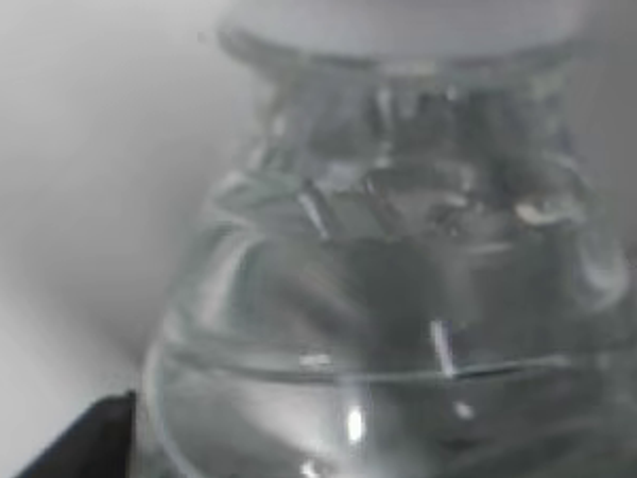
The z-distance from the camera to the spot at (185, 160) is 13.1 cm.
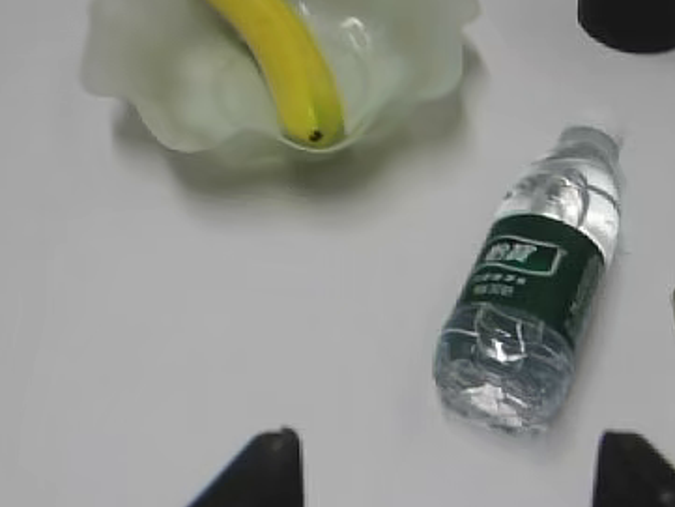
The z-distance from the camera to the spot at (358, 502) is 38.7 cm.
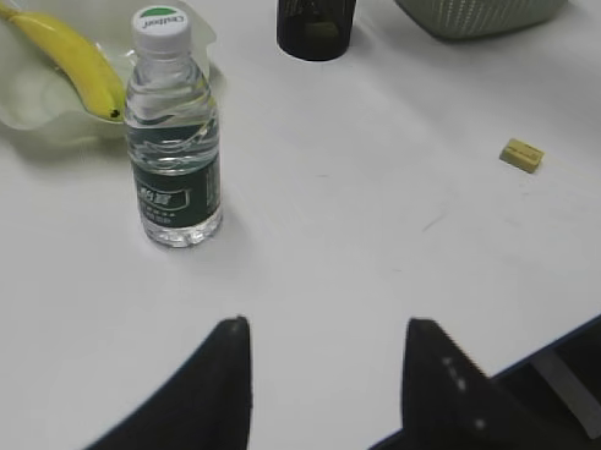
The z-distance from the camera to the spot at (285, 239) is 45.2 cm.
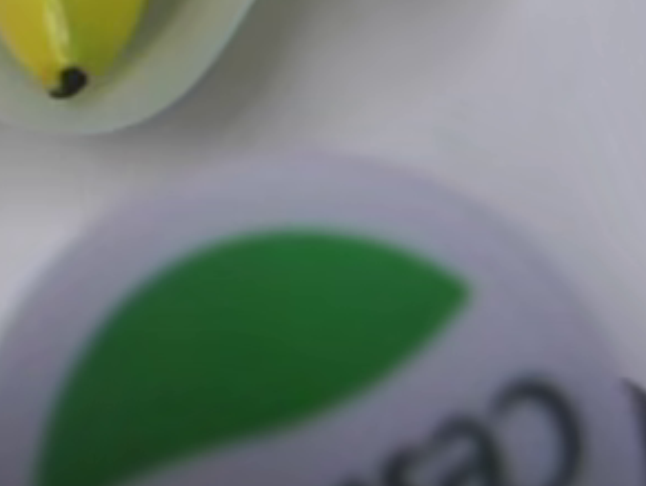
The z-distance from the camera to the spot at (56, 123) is 17.6 cm.
